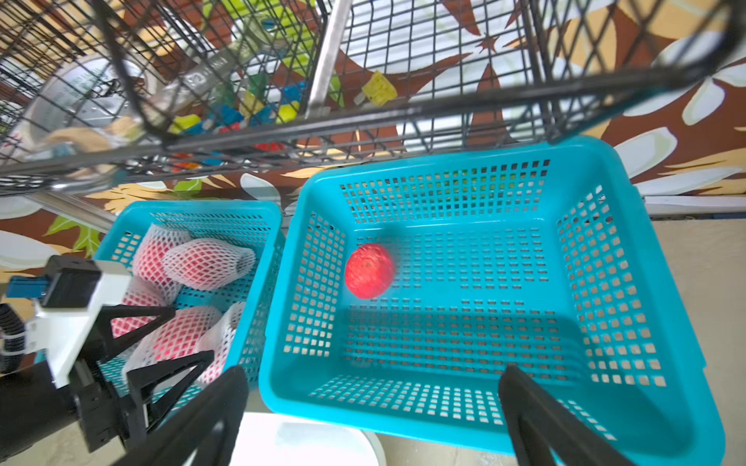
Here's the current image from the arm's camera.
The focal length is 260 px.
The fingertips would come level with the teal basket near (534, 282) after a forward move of 199 millimeters.
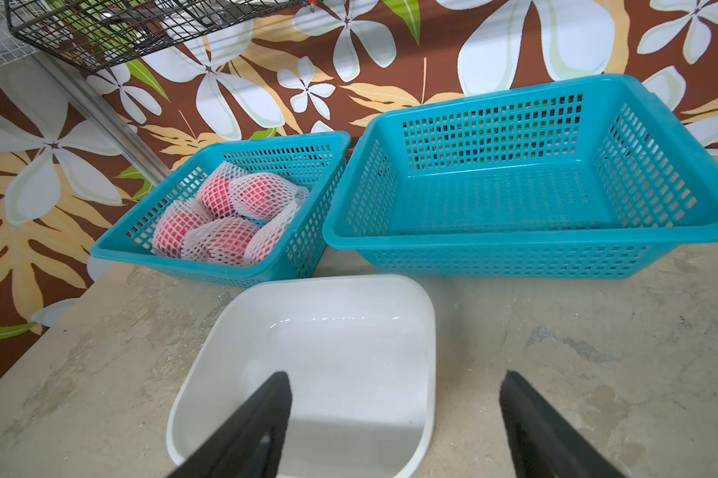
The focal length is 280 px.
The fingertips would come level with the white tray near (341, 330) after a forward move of 185 millimeters.
